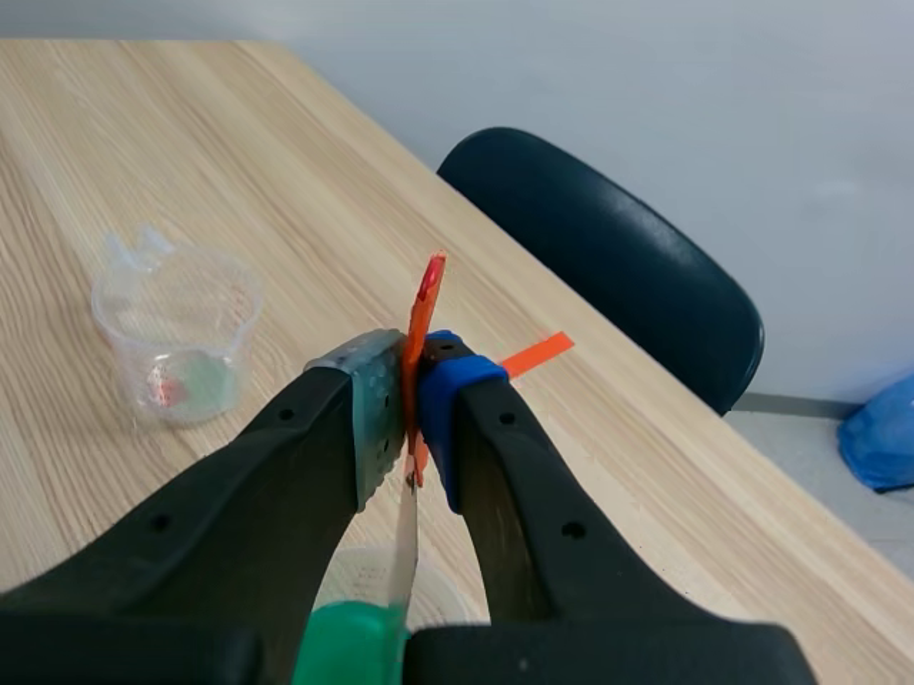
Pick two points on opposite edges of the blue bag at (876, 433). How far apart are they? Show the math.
True size ≈ 28.1 cm
Edges: (876, 396), (876, 490)
Size in the image = 490 - 396 = 94 px
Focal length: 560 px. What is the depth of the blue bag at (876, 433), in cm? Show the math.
Depth = focal length × true size / size in the image = 560 × 28.1 / 94 = 167.4 cm
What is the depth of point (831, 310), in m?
1.41
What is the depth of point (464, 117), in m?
0.94
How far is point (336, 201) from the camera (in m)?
0.59
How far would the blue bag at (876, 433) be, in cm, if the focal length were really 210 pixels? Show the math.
Depth = focal length × true size / size in the image = 210 × 28.1 / 94 = 62.8 cm
